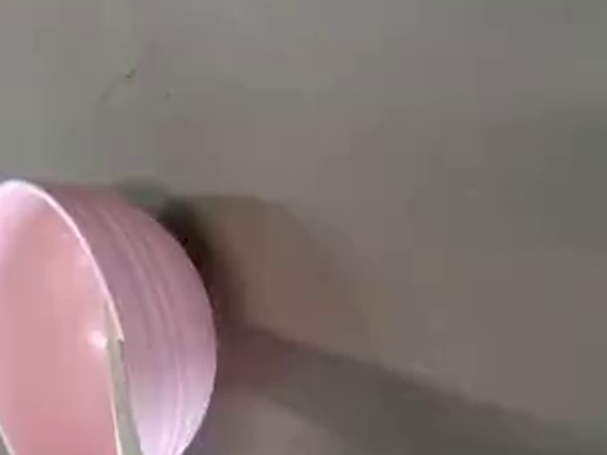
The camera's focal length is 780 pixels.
Compute the depth of the spot at pixel (453, 43) in camera coordinates. Use meters.

Somewhere near 0.195m.

What depth would a depth sensor at the camera report for the spot at pixel (139, 215) in meters?

Maybe 0.254m.

When you look at this picture and think about how far things are from the camera, which would you say is nearer, the spot at pixel (561, 263) or the spot at pixel (181, 445)?

Closer: the spot at pixel (561, 263)

What is the distance between the camera and the spot at pixel (165, 167) in meters?

I'd say 0.285m.

Please estimate how far the spot at pixel (365, 27) lies from the spot at pixel (139, 215). Use meters.

Just about 0.095m.

